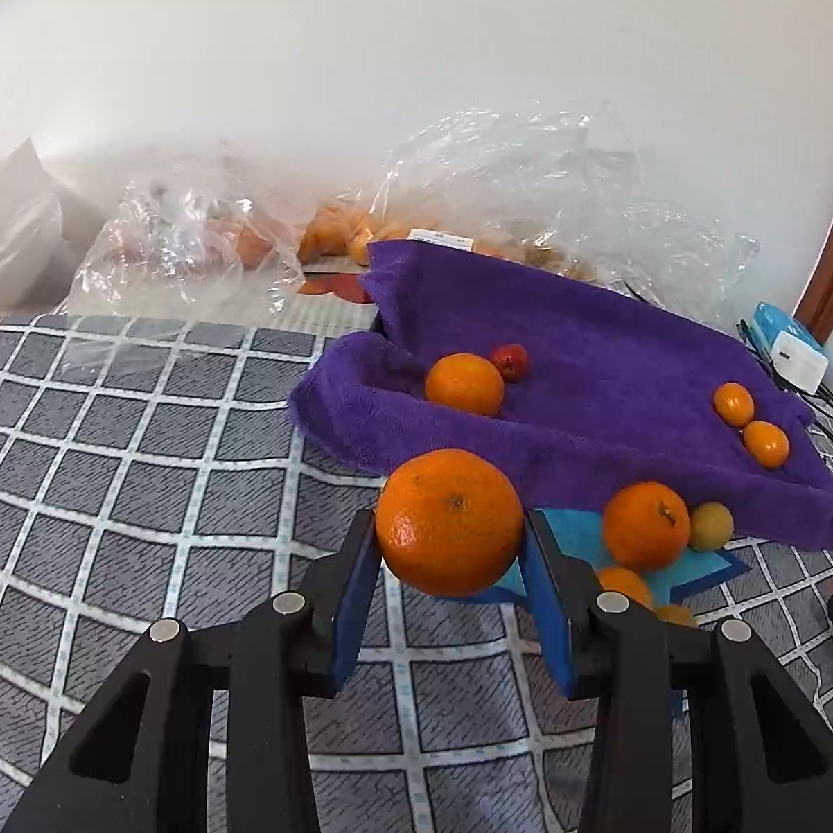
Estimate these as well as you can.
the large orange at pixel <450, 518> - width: 3.8 cm
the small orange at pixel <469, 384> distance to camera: 20.1 cm
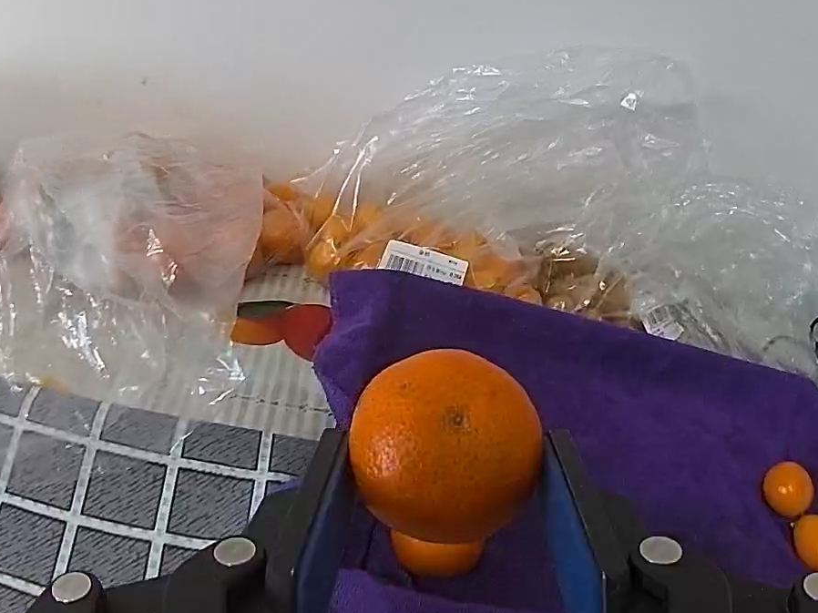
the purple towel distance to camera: 33.2 cm
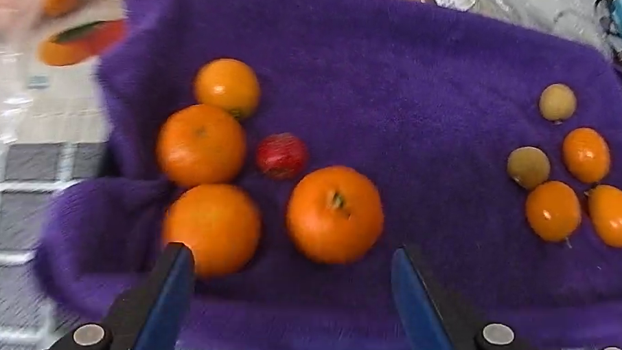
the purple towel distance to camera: 25.3 cm
